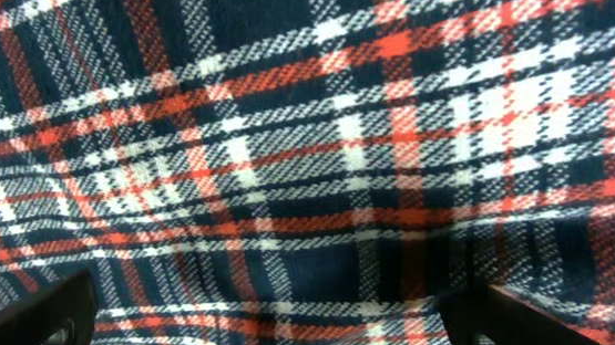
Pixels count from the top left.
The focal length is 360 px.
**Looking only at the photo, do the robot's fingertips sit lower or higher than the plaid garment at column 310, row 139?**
The robot's fingertips are lower in the photo.

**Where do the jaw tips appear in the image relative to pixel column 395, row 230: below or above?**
The jaw tips appear below pixel column 395, row 230 in the image.

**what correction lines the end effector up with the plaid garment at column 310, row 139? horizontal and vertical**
Adjust 0.8 cm right and 4.1 cm up.

